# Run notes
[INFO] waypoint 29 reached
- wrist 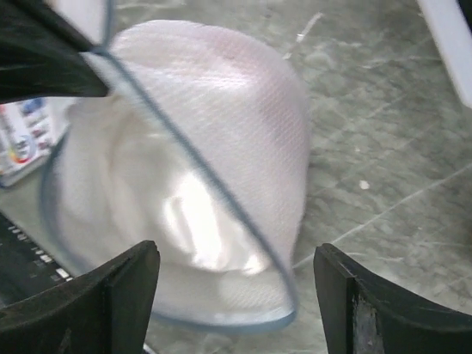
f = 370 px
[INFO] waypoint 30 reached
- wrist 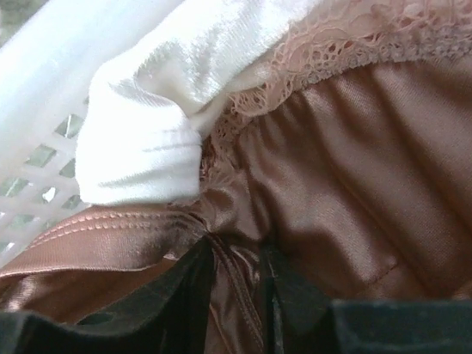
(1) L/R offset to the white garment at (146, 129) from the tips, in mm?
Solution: Something like 27 mm to the left.
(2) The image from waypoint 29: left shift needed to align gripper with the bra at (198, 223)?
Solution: Yes
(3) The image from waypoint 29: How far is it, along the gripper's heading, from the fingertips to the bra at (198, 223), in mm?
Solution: The bra at (198, 223) is 69 mm ahead.
